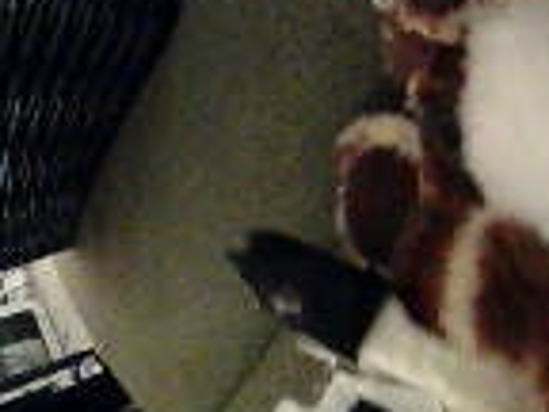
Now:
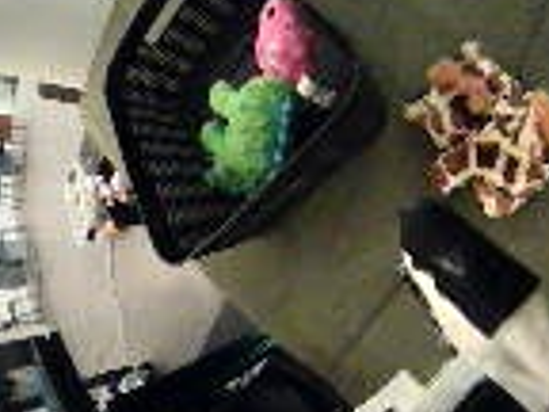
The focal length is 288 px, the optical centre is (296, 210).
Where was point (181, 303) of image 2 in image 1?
hidden
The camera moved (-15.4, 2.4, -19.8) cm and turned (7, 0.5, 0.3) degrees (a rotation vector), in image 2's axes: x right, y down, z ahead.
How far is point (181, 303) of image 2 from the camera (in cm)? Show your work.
Match in image 1: hidden, so can't triangulate
Depth: about 130.9 cm
